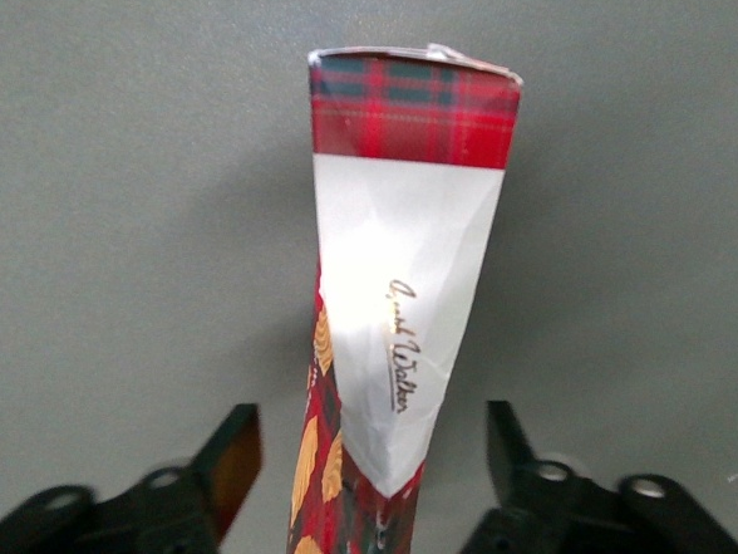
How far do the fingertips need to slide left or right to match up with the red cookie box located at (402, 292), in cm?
1.1 cm to the right
